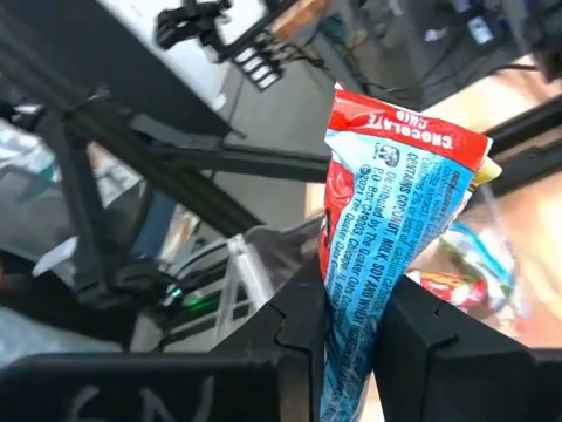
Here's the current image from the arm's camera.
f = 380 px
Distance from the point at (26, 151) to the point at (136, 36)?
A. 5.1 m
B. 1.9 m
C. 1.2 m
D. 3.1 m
C
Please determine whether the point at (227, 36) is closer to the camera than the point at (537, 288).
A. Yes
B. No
B
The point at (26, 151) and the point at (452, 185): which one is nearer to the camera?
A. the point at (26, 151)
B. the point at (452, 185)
B
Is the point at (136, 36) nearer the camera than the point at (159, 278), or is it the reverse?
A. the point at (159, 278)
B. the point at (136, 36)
A
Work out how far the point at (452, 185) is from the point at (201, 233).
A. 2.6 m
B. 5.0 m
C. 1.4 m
A
